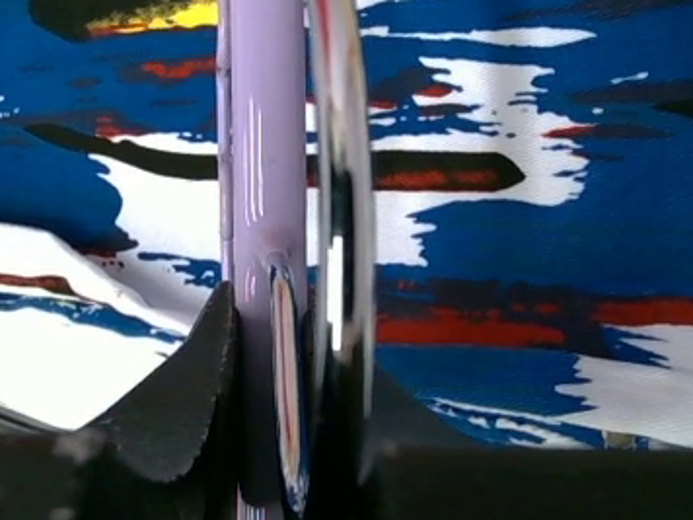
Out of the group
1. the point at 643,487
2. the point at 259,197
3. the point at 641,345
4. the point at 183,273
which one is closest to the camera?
the point at 643,487

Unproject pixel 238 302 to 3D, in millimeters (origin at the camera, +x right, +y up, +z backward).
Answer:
(-17, -7, -121)

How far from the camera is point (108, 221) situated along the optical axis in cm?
27.9

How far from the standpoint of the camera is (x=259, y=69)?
11.4cm

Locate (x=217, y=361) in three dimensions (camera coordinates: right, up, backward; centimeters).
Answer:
(-1.9, -1.4, -10.9)

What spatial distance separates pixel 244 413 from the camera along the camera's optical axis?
0.118 m

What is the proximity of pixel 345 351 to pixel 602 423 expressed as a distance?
128mm

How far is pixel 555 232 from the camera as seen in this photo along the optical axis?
7.70 inches

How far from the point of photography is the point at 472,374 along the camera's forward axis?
0.675 feet

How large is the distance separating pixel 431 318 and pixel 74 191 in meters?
0.152

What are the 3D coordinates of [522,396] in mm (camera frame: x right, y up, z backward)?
(44, -34, -199)

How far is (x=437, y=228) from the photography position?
0.213 m

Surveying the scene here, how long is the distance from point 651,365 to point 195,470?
13.7 centimetres

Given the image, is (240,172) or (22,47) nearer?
(240,172)

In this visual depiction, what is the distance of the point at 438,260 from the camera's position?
0.700 feet

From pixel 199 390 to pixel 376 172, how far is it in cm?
13.1

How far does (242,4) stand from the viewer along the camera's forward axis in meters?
0.115

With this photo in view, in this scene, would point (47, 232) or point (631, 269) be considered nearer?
point (631, 269)

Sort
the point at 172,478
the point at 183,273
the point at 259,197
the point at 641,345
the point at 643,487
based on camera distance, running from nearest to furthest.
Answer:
the point at 643,487 < the point at 172,478 < the point at 259,197 < the point at 641,345 < the point at 183,273

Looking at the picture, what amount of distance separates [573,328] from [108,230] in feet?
0.563

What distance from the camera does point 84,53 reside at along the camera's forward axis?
0.864ft

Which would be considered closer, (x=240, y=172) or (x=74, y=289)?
(x=240, y=172)

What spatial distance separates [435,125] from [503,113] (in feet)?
0.062
